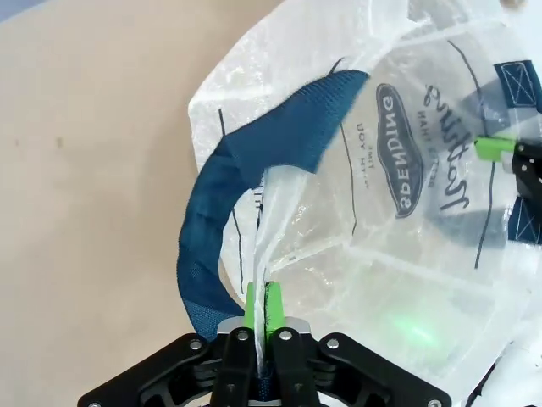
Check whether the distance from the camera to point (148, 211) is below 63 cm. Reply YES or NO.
YES
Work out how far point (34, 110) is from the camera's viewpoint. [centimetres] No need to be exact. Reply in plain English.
The distance between the lens and point (34, 110) is 26 cm.
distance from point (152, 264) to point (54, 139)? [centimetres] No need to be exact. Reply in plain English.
Taking depth into account, point (152, 264) and point (54, 139) are 19 cm apart.
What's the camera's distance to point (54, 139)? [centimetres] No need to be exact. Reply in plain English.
The estimated depth of point (54, 139) from the camera is 28 cm.
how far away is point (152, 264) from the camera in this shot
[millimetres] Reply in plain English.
In camera coordinates, point (152, 264) has a depth of 342 mm.
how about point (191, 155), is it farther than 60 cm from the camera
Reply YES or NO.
NO
